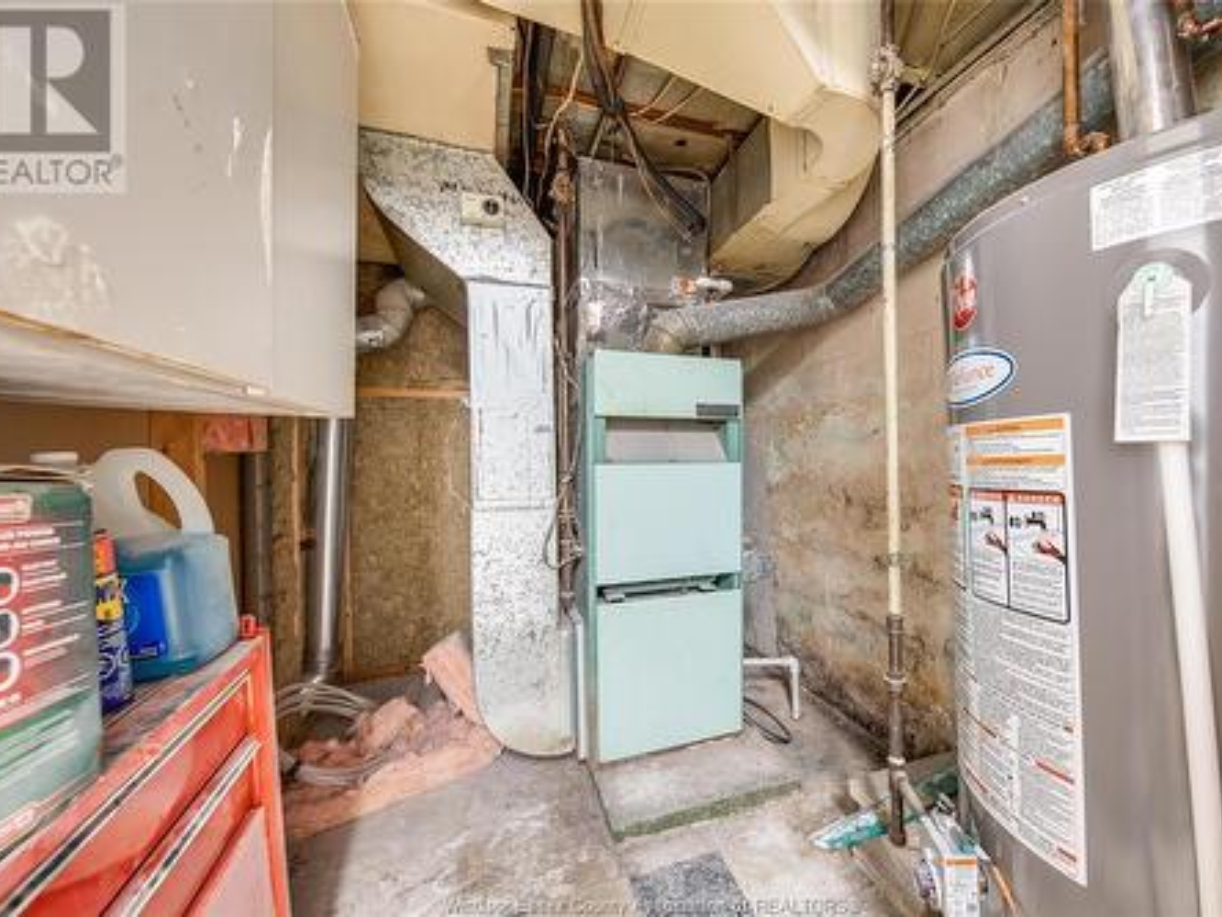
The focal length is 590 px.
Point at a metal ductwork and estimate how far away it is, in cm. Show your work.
Pixel: (505, 411)
Edge pixels: (449, 147), (549, 753)
Span in pixels = sqrt((549 - 449)^2 + (753 - 147)^2) = 614 px
True span ≈ 157.4 cm
Depth = focal length * true span / span in pixels = 590 * 157.4 / 614 = 151.2 cm
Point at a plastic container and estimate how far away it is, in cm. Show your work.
Pixel: (166, 565)
Edge pixels: (130, 450), (196, 667)
Span in pixels = sqrt((196 - 130)^2 + (667 - 450)^2) = 227 px
True span ≈ 30.6 cm
Depth = focal length * true span / span in pixels = 590 * 30.6 / 227 = 79.5 cm
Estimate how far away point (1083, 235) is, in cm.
65.2
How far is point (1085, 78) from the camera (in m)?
0.939
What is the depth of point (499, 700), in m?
1.513
